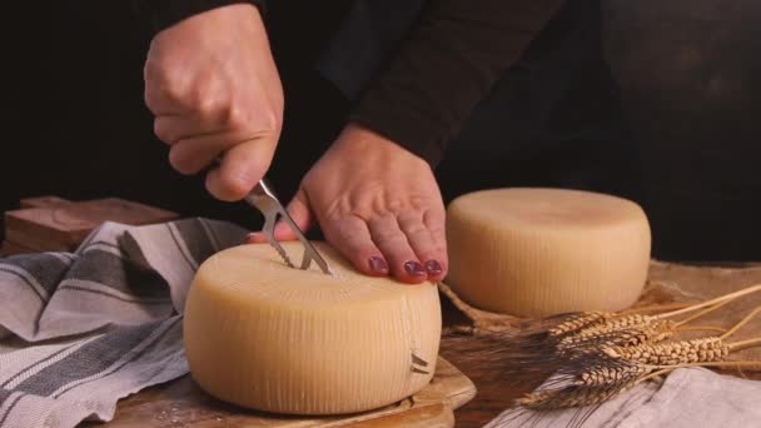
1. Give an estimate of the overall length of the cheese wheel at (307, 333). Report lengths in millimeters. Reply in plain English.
It comes to about 181 mm.
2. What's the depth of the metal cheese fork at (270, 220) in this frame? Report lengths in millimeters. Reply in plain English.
About 1193 mm from the camera.
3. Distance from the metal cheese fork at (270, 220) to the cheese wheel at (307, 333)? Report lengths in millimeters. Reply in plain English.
It's about 113 mm.
